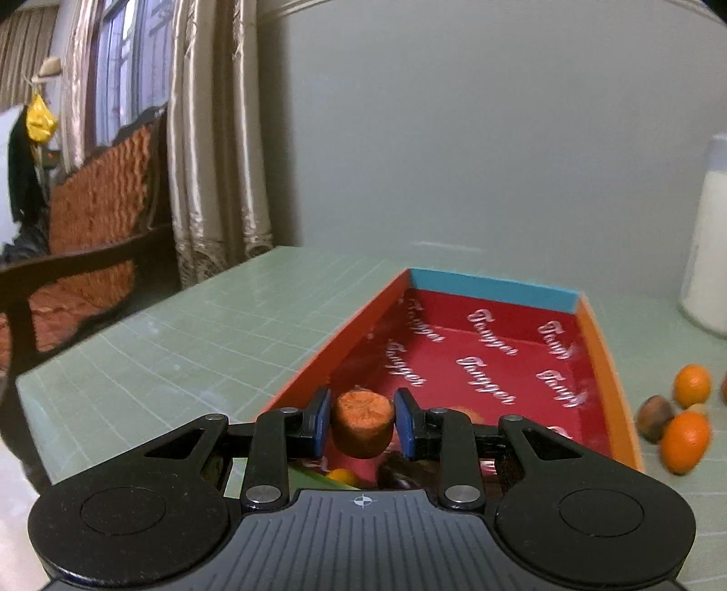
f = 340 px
Input: Okay, the red-lined box seen at column 491, row 291 versus the orange carrot chunk seen at column 362, row 423: which one's closer to the camera?
Output: the orange carrot chunk
Input: please estimate depth for the wooden sofa seen at column 96, row 218
In centimetres, please.
Output: 83.5 centimetres
Input: The orange carrot chunk seen at column 362, row 423 and pixel column 464, row 332: distance (centimetres)?
Output: 20.9 centimetres
Input: Estimate the camera's range to pixel column 478, row 343. In centimetres, please.
Output: 29.2 centimetres
